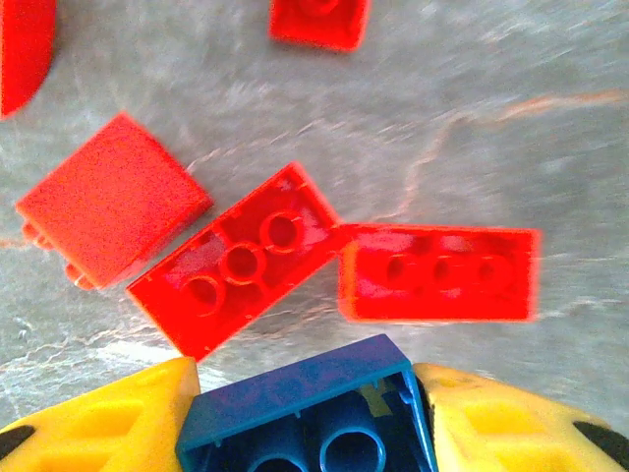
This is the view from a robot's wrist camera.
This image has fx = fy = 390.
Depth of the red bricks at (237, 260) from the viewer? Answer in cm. About 12.2 centimetres from the camera.
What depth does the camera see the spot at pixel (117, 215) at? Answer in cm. About 10.5 centimetres.
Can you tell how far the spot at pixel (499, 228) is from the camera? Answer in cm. It's about 15.3 centimetres away.
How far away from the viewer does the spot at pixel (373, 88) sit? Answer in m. Around 0.145 metres.
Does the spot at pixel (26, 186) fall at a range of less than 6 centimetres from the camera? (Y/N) N.
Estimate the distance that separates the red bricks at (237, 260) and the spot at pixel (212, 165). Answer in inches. I get 1.5 inches.
